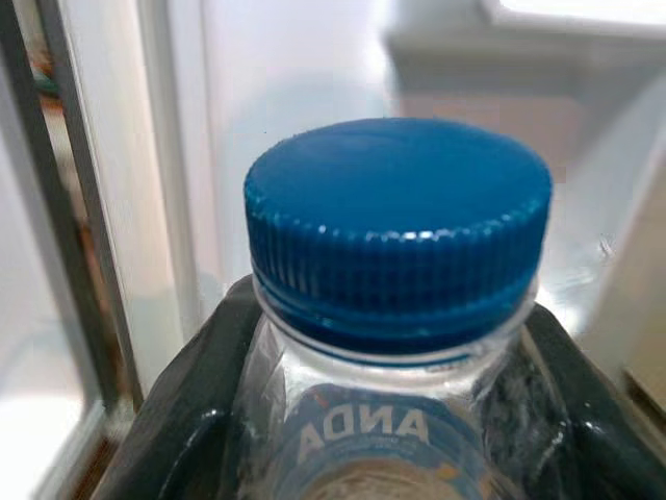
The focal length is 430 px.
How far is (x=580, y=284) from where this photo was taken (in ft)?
1.221

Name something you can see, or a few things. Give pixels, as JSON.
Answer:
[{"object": "ribbed blue screw cap", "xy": [398, 224]}]

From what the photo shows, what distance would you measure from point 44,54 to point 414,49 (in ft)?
0.661

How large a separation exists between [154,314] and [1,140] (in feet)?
0.433

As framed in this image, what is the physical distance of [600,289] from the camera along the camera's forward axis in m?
0.366

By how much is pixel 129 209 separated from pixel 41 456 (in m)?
0.202

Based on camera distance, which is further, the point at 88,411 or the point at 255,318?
the point at 88,411

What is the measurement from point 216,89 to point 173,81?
0.027 metres

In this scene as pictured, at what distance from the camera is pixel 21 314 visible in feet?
0.948

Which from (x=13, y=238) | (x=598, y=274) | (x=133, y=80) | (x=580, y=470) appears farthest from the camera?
(x=598, y=274)

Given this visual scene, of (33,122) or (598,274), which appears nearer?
(33,122)

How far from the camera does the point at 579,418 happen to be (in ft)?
0.196

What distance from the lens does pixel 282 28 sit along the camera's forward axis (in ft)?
0.759

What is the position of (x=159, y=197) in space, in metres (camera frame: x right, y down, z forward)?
(-0.100, -0.029, 0.239)

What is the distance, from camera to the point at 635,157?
1.059 feet

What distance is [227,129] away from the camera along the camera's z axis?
0.243 m

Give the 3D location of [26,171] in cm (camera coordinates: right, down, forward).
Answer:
(-18.0, -4.5, 24.5)

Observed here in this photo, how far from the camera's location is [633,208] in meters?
0.332
